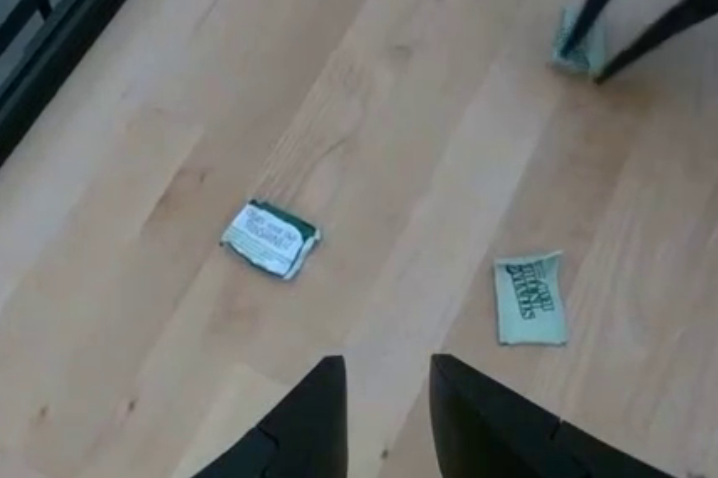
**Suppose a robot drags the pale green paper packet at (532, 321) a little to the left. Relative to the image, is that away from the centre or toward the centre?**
toward the centre

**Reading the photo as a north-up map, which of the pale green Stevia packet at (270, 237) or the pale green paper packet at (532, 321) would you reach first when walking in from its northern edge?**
the pale green Stevia packet

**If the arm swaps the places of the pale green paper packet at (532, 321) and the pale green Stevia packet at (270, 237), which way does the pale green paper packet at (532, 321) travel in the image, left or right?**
left

